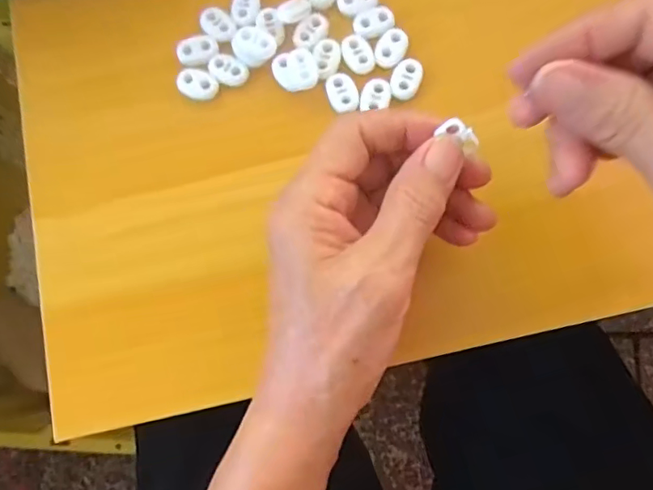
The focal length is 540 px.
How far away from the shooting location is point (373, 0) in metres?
0.292

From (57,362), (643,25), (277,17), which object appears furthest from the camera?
(277,17)

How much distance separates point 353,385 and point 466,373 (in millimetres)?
243

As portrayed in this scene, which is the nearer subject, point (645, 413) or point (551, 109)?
point (551, 109)

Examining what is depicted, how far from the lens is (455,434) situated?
0.412m

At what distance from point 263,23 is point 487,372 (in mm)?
296

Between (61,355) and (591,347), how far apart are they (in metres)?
0.350

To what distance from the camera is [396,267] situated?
0.637 feet

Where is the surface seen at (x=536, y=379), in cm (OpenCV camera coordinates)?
(15.4, 9.9, 39.6)

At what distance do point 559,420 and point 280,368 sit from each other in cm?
26.3

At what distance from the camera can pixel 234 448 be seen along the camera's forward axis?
21.7 centimetres

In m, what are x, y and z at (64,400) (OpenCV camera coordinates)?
(-0.128, 0.076, 0.262)

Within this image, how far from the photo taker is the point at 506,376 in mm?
407

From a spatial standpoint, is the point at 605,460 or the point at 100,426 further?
the point at 605,460

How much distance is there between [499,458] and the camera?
15.50 inches

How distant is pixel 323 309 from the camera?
0.646 ft

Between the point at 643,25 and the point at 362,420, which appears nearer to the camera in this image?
the point at 643,25

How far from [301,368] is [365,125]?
0.096m

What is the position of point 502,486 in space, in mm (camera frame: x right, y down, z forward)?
(126, 173, 385)

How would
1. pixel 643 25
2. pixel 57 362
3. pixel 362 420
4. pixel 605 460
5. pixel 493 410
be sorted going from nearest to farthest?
pixel 643 25 → pixel 57 362 → pixel 605 460 → pixel 493 410 → pixel 362 420

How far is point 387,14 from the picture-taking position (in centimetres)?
29.0

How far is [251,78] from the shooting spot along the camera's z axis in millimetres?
291
